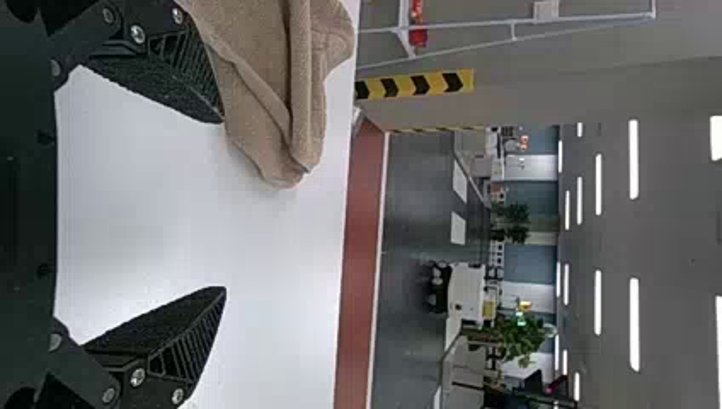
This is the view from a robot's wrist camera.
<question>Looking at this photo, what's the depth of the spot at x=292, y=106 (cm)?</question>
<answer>Approximately 32.9 centimetres</answer>
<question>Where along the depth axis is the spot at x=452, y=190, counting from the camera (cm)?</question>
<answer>Approximately 649.5 centimetres</answer>
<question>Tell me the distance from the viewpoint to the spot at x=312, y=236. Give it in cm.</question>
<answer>Approximately 45.7 centimetres</answer>
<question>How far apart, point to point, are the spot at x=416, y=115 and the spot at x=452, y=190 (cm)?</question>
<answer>Approximately 409.8 centimetres</answer>
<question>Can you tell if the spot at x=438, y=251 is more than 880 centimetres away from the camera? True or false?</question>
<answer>False</answer>
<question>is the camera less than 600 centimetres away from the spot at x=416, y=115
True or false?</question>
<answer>True</answer>
